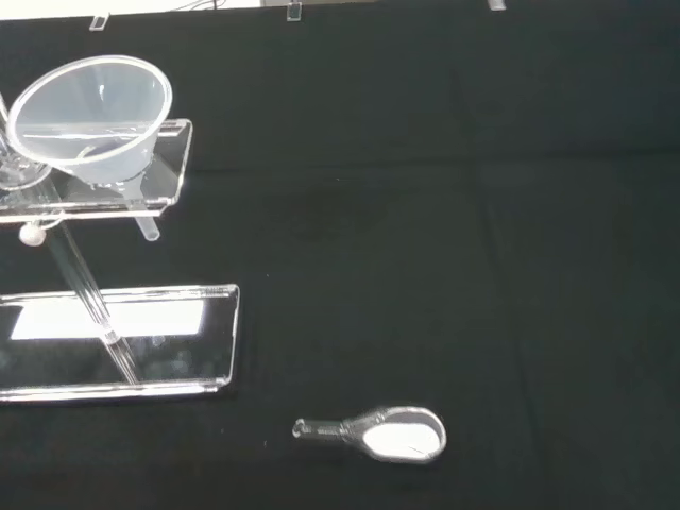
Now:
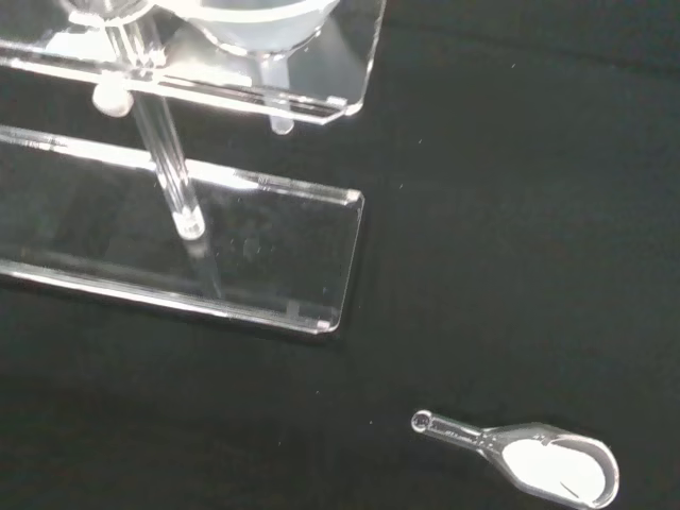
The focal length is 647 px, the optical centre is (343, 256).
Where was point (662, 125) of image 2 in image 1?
[448, 198]
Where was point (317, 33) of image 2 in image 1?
[150, 165]
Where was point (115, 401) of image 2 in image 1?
[66, 470]
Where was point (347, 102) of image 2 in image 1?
[169, 197]
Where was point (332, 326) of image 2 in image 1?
[226, 380]
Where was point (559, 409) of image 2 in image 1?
[402, 400]
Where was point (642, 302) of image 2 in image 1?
[451, 315]
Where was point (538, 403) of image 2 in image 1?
[386, 399]
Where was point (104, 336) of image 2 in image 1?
[53, 427]
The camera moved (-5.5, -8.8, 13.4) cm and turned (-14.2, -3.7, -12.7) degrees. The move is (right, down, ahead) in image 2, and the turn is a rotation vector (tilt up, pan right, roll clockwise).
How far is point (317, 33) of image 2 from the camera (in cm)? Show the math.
In image 1: (150, 165)
Lens distortion: small
Corrected for the turn = (150, 165) rotated by (14.2, 3.7, 12.7) degrees = (226, -43)
Shift in x = 226 - 317 = -91 px
Pixels from centre = 226 - 343 = -117 px
Depth = (focal length · move right - pixels from centre · move ahead) / shift = (647 · (-5.5) - (-117) · 13.4) / (-91) = (-3558.5 - (-1567.8)) / (-91) = -1990.7 / (-91) = 21.9 cm
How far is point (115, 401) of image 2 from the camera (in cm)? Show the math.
In image 1: (66, 470)
Lens distortion: small
Corrected for the turn = (66, 470) rotated by (14.2, 3.7, 12.7) degrees = (103, 244)
Shift in y = 244 - 401 = -157 px
Pixels from centre = 244 - 256 = -12 px
Depth = (focal length · move down - pixels from centre · move ahead) / shift = (647 · (-8.8) - (-12) · 13.4) / (-157) = (-5693.6 - (-160.8)) / (-157) = -5532.8 / (-157) = 35.2 cm
